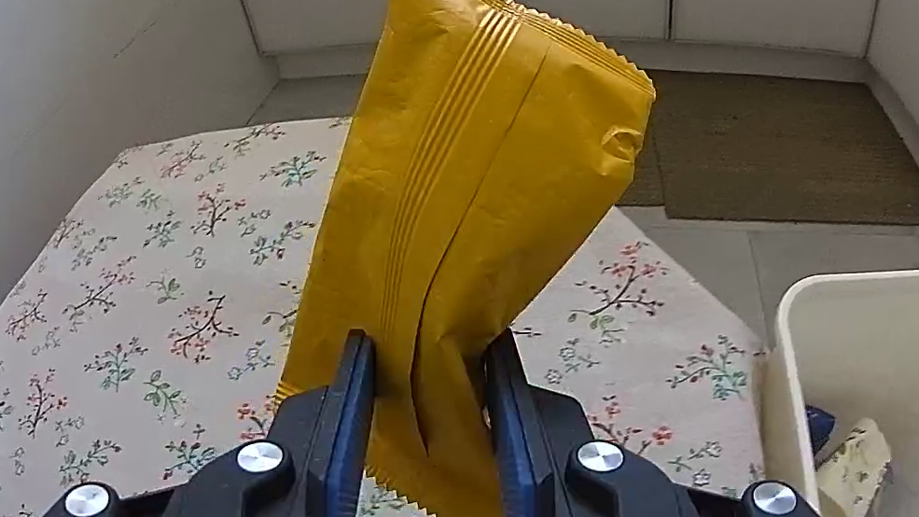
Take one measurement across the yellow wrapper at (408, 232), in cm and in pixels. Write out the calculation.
Actual size ~ 4.7 cm
Edge pixels: (327, 205), (549, 279)
Apparent size = sqrt((549 - 327)**2 + (279 - 205)**2) = 234 px
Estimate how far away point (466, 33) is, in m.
0.10
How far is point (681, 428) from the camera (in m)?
0.27
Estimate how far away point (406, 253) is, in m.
0.11
